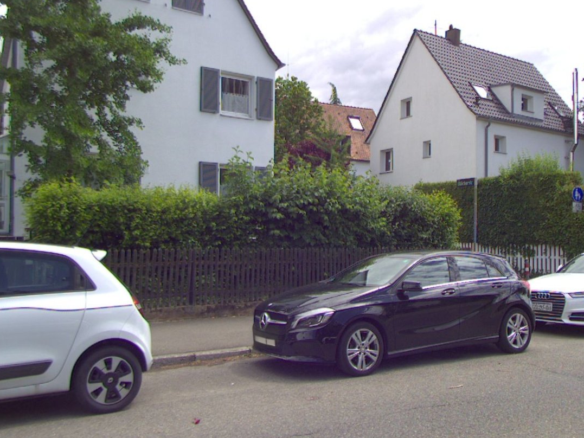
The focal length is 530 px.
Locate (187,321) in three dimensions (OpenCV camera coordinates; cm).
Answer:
(-177, 168, 913)

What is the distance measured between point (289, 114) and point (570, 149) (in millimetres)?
15923

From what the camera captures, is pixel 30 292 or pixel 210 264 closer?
pixel 30 292

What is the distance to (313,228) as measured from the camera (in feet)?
36.9

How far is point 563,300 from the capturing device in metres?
8.88

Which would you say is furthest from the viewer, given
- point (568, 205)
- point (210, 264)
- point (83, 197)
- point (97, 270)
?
point (568, 205)

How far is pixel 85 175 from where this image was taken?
13.5 metres

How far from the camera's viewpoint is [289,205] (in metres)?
10.7

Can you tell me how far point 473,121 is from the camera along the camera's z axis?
81.8 ft

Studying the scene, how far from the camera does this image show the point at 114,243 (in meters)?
9.55

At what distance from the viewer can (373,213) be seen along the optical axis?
1197cm

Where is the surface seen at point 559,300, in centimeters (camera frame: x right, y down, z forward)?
(447, 130, 881)

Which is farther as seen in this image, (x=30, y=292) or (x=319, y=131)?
(x=319, y=131)

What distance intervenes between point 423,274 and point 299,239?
3987 mm

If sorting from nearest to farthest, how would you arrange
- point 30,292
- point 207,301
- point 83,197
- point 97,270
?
point 30,292 < point 97,270 < point 83,197 < point 207,301

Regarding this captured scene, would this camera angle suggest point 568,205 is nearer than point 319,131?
Yes

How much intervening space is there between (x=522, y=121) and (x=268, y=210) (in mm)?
20307

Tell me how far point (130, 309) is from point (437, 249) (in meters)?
9.22

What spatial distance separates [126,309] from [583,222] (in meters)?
14.0

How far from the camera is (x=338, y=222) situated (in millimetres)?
11523

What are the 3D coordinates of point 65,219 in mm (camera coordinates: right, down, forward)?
(-3710, 3, 8864)

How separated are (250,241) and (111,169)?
422 centimetres

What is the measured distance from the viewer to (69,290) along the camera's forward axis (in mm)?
4892
